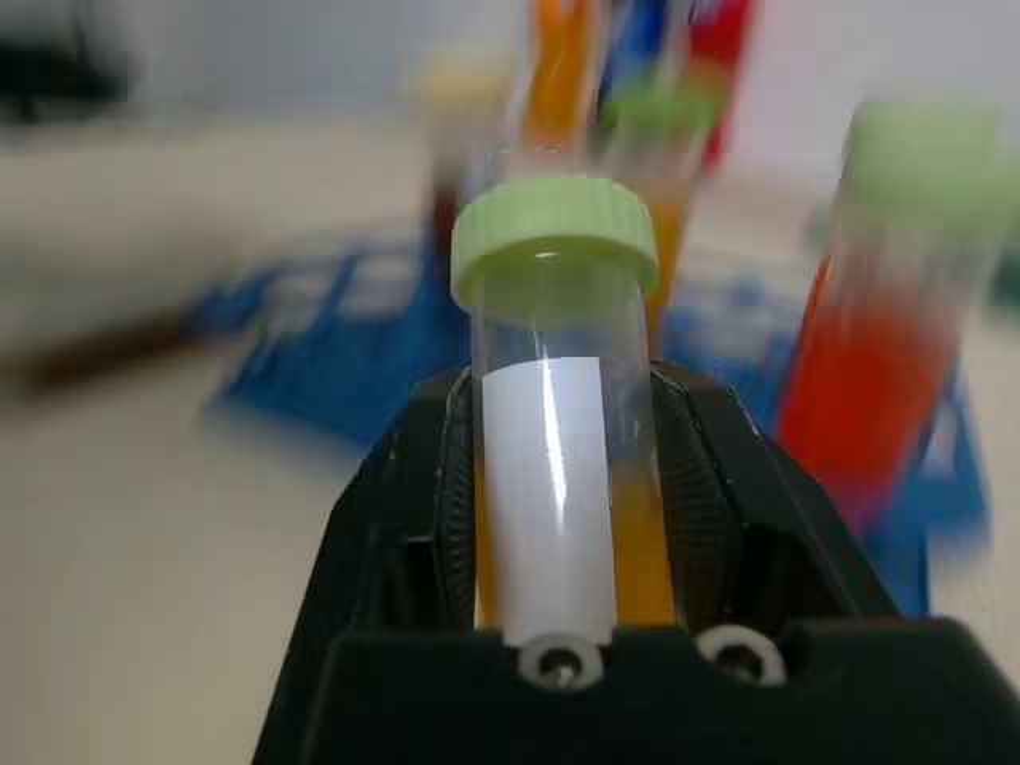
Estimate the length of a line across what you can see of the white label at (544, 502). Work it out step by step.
Physical size ≈ 1.6 cm
Edge pixels: (488, 506), (609, 499)
Apparent size = √((609 − 488)² + (506 − 499)²) = 121 px
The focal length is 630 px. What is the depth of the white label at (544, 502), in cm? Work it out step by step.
Depth = focal length × physical size ÷ apparent size = 630 × 1.6 ÷ 121 = 8.3 cm
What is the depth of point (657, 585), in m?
0.088
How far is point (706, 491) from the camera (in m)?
0.072
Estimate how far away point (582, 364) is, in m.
0.086
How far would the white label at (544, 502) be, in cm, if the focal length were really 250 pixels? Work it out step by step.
Depth = focal length × physical size ÷ apparent size = 250 × 1.6 ÷ 121 = 3.3 cm
